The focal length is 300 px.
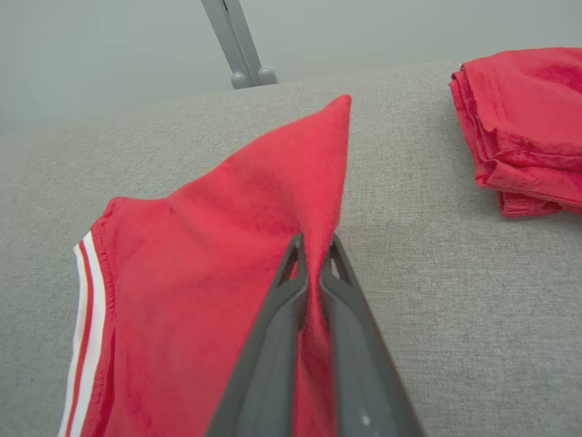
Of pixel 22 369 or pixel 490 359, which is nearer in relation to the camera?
pixel 490 359

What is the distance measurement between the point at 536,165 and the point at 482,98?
2.41 inches

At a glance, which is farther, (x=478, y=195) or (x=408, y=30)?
(x=408, y=30)

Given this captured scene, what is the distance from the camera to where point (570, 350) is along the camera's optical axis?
145mm

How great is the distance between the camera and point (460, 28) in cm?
56.5

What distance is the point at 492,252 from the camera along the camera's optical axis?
0.597 ft

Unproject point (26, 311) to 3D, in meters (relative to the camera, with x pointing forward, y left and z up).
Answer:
(0.252, 0.221, -0.078)

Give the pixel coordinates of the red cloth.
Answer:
(231, 255)

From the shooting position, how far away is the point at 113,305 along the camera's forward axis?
7.96 inches

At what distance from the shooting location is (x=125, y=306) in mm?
183

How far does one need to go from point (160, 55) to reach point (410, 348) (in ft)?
2.619

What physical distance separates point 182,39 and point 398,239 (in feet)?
2.281

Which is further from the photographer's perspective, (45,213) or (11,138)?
(11,138)

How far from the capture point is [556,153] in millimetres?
158

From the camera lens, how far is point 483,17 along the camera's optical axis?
21.38 inches

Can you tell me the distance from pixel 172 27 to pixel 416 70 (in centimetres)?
56.3

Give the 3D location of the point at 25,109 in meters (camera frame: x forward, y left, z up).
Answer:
(0.879, 0.781, 0.320)

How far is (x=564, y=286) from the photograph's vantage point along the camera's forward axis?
162mm
